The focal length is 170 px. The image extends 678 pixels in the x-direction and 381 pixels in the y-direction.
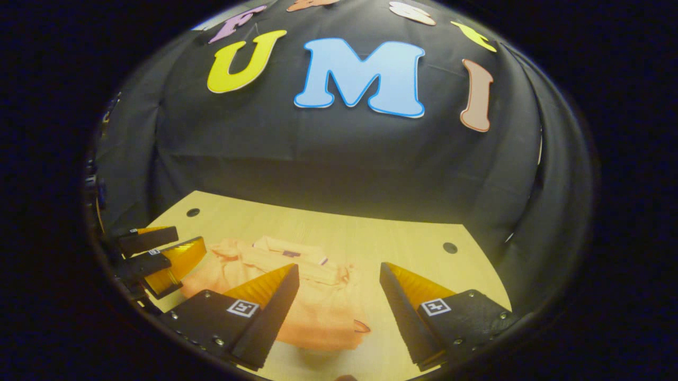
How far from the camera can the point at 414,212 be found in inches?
20.48

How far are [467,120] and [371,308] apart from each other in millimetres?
603

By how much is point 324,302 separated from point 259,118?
1.790ft

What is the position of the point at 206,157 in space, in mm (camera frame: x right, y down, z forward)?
(-499, -160, 473)

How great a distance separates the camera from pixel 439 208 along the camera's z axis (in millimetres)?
506

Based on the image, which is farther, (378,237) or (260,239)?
(378,237)

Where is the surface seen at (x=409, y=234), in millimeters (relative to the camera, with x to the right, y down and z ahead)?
(213, 135, 472)

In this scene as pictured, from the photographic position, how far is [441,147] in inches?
15.99

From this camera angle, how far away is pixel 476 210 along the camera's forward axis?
0.48m

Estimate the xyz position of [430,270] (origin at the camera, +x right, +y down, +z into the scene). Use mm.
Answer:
(227, 213, 339)

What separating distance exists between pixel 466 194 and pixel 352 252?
448 mm

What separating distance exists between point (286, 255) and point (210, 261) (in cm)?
19.5

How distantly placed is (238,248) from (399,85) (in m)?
0.62

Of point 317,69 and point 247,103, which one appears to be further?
point 247,103

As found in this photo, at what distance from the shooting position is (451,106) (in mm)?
339

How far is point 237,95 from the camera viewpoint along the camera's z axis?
0.37 m

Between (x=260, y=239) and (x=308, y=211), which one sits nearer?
(x=260, y=239)

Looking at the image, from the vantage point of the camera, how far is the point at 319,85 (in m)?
0.36

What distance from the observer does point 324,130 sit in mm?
419

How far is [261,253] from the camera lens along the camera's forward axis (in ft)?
1.11

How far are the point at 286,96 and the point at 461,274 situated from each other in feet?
2.38
